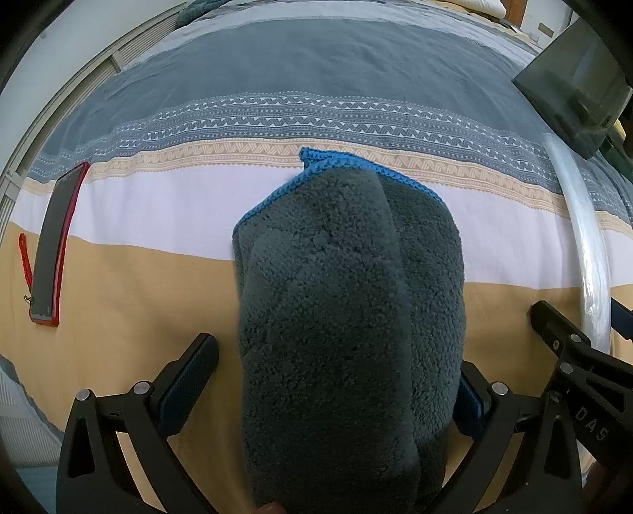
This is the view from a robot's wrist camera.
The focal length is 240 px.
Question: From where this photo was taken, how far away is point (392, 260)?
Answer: ~6.0 cm

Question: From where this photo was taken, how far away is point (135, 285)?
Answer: ~10.3 cm

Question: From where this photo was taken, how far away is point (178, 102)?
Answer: ~15.1 cm

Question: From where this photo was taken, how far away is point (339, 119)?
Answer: ~12.8 cm

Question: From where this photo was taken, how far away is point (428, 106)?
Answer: ~13.1 cm

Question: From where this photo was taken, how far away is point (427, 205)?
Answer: ~7.2 cm

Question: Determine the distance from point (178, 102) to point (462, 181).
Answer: ~22.7 cm

